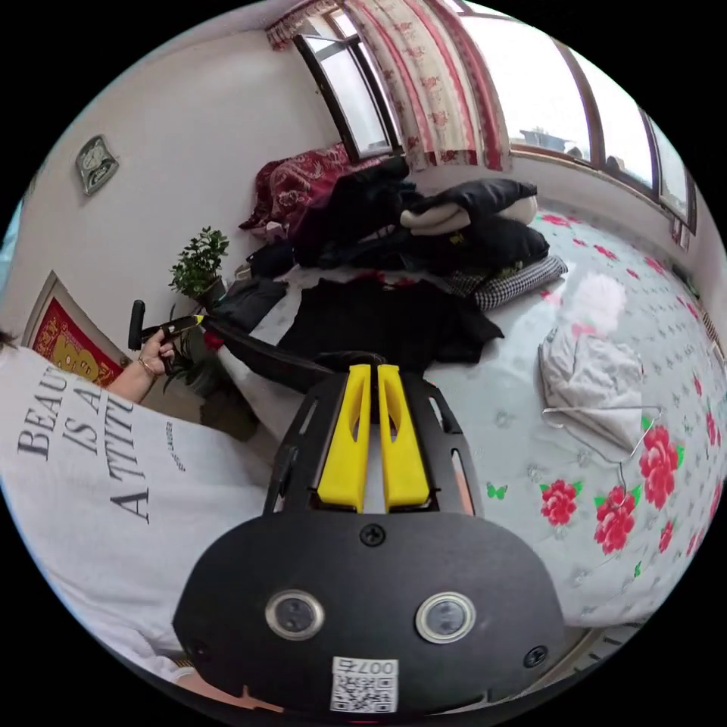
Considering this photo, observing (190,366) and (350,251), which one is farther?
(190,366)

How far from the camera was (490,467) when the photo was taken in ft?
1.118

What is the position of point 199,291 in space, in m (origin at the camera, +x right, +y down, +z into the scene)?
(-1.000, -0.490, 1.007)

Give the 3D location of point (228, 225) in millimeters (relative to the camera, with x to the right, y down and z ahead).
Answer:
(-1134, -1221, 1306)

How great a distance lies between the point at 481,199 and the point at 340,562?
1.949ft

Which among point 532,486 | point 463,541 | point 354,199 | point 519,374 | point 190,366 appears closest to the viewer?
point 463,541

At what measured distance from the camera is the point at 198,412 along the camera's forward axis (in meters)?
1.544

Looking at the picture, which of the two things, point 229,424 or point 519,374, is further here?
point 229,424

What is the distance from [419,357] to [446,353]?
0.223 feet

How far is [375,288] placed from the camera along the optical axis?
2.562ft

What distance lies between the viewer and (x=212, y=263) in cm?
103.6

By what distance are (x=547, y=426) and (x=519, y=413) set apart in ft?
0.244

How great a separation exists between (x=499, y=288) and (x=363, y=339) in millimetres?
426

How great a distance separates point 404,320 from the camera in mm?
625

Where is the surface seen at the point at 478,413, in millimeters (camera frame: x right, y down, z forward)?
(243, 87, 409)

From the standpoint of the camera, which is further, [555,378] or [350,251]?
[350,251]

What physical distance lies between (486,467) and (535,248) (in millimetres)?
674

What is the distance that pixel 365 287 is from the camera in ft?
2.628

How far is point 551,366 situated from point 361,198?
75.9cm

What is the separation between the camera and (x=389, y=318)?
0.655 meters

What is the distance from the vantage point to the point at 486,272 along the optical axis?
516mm

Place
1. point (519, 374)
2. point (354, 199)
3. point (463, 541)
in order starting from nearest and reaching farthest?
point (463, 541), point (519, 374), point (354, 199)

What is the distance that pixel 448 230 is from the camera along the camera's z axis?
527 mm
